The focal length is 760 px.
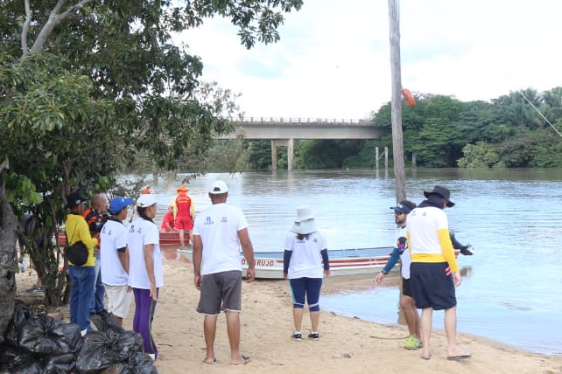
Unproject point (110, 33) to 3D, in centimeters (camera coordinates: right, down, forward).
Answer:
(-198, -178, 891)

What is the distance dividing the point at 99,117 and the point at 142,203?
41.3 inches

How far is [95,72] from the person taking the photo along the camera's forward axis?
9053 millimetres

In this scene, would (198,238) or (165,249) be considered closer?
(198,238)

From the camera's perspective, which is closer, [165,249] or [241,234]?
[241,234]

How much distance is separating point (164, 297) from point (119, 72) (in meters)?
4.67

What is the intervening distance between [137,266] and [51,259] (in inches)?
141

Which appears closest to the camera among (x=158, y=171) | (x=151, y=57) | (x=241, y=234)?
(x=241, y=234)

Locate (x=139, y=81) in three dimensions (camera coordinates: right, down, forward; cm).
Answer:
(-174, -129, 940)

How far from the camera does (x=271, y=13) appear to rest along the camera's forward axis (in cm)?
923

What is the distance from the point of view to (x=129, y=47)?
8837mm

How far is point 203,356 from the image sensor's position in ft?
27.2

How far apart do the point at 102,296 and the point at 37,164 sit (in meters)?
2.13

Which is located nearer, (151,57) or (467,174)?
(151,57)

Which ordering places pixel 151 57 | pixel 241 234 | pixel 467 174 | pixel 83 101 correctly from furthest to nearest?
1. pixel 467 174
2. pixel 151 57
3. pixel 241 234
4. pixel 83 101

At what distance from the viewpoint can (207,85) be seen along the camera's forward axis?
21033mm

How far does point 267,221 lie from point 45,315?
24.7 meters

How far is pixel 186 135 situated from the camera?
9801 mm

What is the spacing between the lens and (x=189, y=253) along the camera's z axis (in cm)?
1910

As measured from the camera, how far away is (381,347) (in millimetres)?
9212

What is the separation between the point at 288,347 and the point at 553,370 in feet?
10.3

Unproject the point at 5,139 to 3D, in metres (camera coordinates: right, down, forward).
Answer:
(-2.33, -0.40, 6.45)

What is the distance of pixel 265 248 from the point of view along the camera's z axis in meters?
21.3
